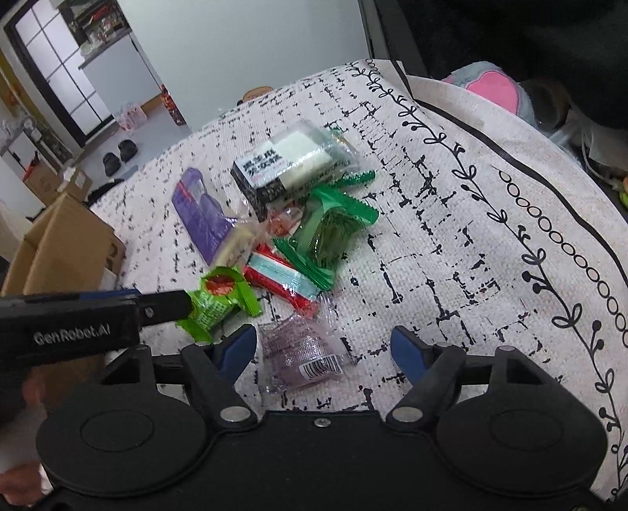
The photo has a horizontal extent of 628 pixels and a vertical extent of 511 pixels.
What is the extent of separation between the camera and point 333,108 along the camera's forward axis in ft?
0.916

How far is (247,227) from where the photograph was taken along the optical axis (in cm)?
20.0

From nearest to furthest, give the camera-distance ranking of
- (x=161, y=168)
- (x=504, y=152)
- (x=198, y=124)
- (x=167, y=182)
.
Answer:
(x=504, y=152) → (x=167, y=182) → (x=161, y=168) → (x=198, y=124)

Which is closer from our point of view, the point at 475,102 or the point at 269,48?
the point at 475,102

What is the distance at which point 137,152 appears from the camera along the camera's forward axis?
1.489m

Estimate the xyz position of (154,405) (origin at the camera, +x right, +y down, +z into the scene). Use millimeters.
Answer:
(-38, 33, 52)

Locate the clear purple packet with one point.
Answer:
(306,354)

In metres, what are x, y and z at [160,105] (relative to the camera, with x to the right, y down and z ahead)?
(-1.276, -1.197, 1.823)

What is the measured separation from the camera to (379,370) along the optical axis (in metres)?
0.148

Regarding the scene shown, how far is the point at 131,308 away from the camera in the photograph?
0.105m

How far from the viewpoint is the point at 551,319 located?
121 millimetres

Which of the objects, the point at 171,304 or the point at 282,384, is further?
the point at 282,384

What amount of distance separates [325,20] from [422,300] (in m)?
1.333

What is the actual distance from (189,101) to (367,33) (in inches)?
34.13

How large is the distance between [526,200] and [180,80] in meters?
1.336

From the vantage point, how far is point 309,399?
15.1 centimetres

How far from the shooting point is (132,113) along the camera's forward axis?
1.698 meters

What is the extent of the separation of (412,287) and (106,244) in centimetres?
28.3
